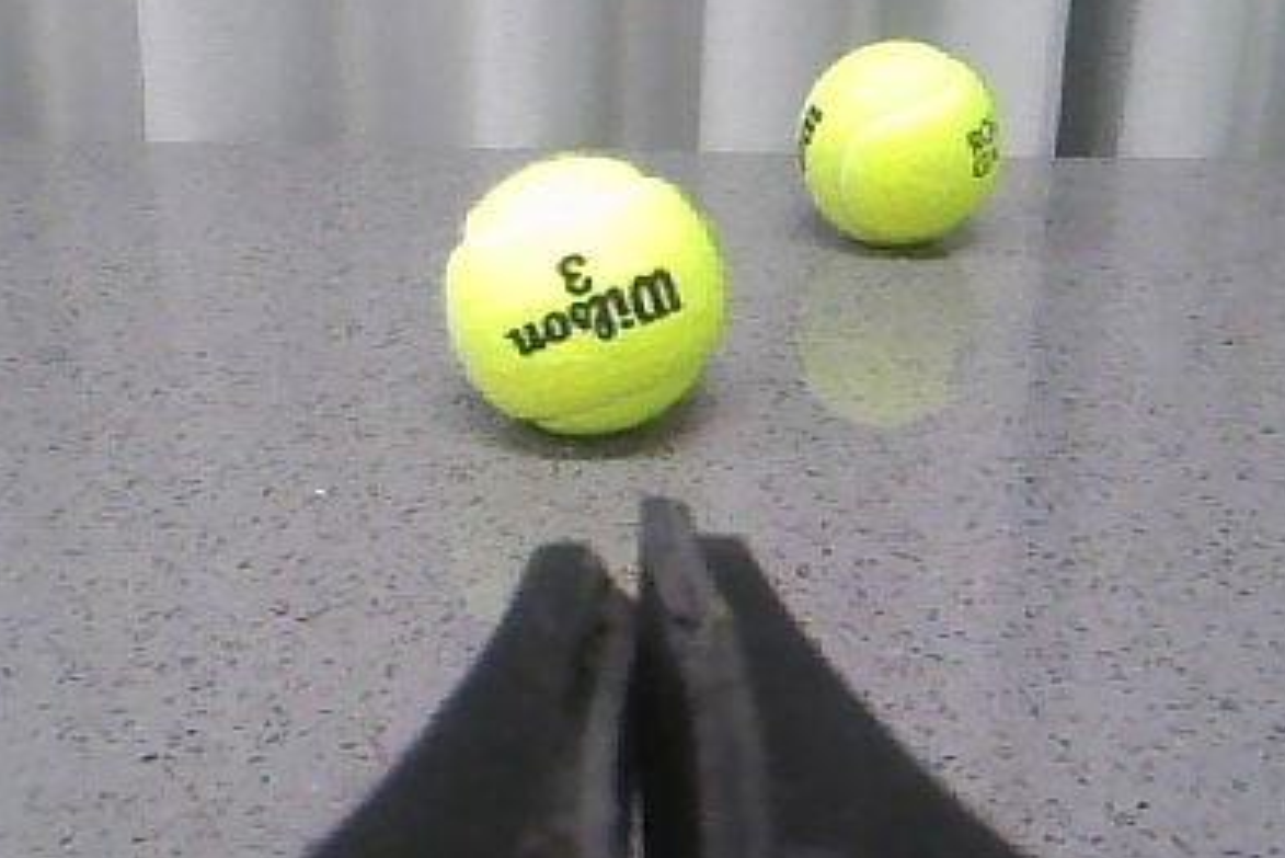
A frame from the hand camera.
Estimate the camera's range to the tennis ball. Tell me briefly.
=> Somewhere near 14.4 in.
Tell me the width of the tennis ball in the real world. Tell me briefly.
=> Probably around 2.6 in.
